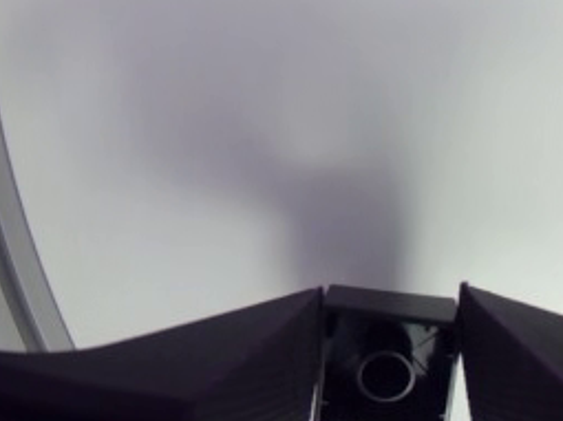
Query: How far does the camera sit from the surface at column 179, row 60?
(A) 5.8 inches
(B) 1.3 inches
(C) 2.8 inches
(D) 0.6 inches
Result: (A)
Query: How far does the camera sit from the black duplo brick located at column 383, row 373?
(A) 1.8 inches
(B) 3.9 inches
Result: (B)
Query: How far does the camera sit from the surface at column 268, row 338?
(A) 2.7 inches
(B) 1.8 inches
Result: (A)
